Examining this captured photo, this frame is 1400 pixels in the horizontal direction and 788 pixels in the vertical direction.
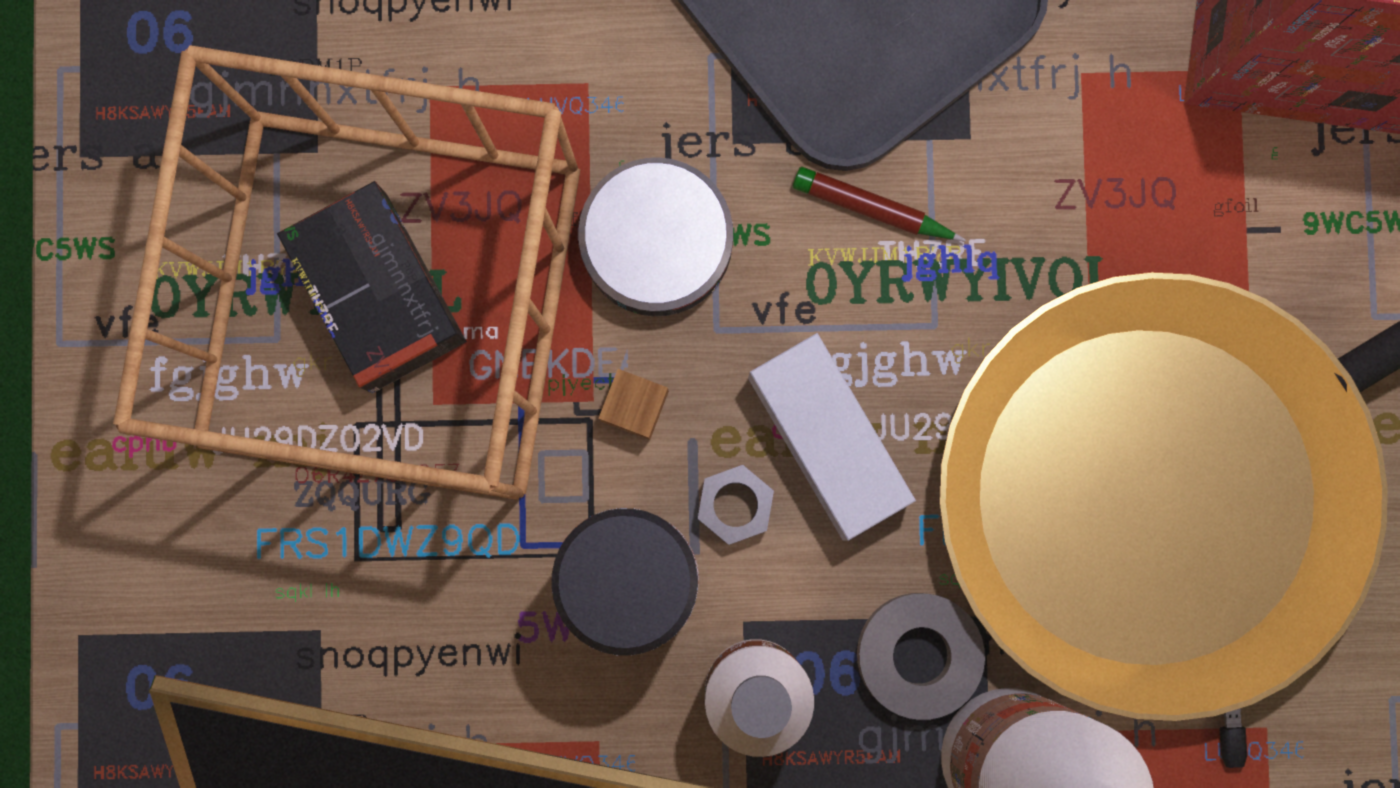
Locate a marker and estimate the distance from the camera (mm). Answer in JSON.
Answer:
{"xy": [869, 204], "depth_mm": 1107}

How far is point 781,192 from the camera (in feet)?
3.680

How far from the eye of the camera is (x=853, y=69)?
1.124 metres

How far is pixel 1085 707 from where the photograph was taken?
1.100 metres

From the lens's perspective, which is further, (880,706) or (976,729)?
(880,706)

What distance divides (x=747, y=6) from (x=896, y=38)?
8.6 cm

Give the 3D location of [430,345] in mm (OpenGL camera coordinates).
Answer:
(-145, 26, -1070)

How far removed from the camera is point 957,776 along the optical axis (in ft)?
3.370

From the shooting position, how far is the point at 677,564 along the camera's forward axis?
3.269 feet

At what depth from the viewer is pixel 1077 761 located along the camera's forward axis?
0.878m

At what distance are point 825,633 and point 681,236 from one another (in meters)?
0.234

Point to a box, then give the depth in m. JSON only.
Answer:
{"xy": [371, 287], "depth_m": 1.072}

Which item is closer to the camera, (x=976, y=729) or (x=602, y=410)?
(x=976, y=729)

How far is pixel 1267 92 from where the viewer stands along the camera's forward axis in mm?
1074

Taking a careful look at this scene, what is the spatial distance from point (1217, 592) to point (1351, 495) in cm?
8.9

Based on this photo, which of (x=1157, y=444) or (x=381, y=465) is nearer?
(x=381, y=465)

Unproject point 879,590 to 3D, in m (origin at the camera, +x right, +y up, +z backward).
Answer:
(0.100, -0.109, -1.105)

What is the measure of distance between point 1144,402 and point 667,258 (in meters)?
0.278

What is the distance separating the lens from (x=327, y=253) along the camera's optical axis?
107.4 centimetres
